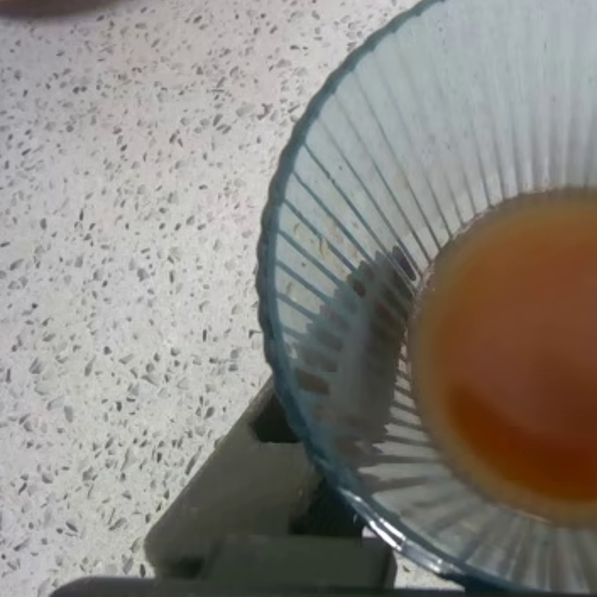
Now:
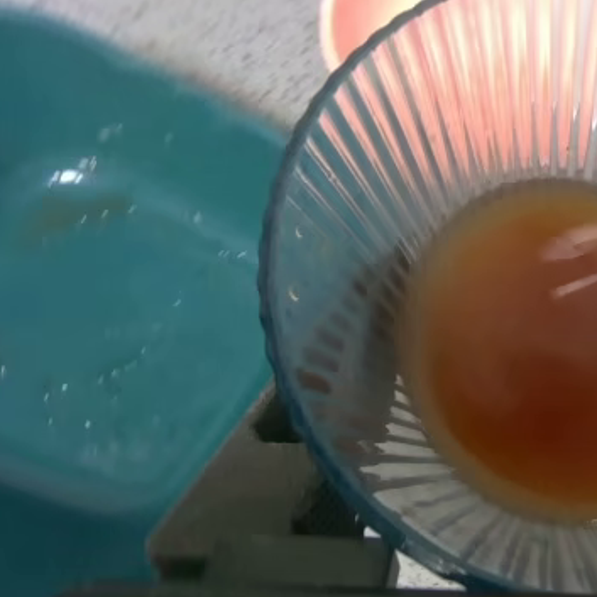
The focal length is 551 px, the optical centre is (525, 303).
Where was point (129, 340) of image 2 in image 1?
out of view
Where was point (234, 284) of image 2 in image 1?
out of view
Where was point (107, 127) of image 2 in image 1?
out of view
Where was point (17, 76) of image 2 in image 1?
out of view
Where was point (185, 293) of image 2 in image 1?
out of view
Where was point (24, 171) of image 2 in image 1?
out of view
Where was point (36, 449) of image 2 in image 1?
out of view
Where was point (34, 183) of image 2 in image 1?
out of view
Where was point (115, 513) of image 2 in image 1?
out of view
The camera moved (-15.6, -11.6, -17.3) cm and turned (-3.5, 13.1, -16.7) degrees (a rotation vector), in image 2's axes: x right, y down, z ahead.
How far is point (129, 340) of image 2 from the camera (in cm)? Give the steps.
Same point in image 1: out of view, so can't triangulate
Estimated depth: about 26.0 cm
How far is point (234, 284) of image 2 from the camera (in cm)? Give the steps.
Same point in image 1: out of view, so can't triangulate
Estimated depth: about 28.1 cm
